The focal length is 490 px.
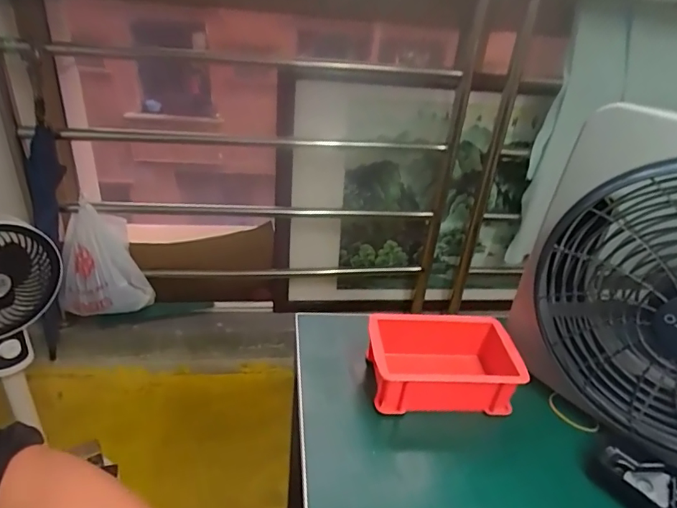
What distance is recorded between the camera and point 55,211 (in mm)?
1396

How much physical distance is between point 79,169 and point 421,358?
192.8cm

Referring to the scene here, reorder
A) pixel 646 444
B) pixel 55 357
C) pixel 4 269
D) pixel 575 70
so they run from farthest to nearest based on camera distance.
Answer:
pixel 55 357 → pixel 575 70 → pixel 4 269 → pixel 646 444

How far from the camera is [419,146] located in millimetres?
1441

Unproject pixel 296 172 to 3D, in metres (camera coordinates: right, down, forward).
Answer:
(-0.122, -0.238, 1.419)

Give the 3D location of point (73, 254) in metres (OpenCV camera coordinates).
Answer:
(-0.764, 0.001, 1.405)

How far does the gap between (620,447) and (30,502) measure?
0.49m

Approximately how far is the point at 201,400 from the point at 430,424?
50.40 inches

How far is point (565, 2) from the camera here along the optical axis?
1.17 m

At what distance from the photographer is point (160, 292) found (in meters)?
1.64

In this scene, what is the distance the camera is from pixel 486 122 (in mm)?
1431

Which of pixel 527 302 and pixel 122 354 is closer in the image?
pixel 527 302

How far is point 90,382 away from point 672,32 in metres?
2.06

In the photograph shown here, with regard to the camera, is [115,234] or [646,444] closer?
[646,444]

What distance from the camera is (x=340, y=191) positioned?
149.3 cm

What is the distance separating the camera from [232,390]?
1.62 meters

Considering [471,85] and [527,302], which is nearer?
[527,302]

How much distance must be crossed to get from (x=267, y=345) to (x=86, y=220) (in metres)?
0.69

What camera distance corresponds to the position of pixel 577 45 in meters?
1.25

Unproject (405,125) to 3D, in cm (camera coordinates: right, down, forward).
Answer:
(19.0, -36.5, 138.3)

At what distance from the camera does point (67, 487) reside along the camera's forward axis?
298 mm

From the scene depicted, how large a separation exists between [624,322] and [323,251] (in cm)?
110.9

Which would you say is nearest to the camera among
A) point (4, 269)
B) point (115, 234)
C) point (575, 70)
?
point (4, 269)
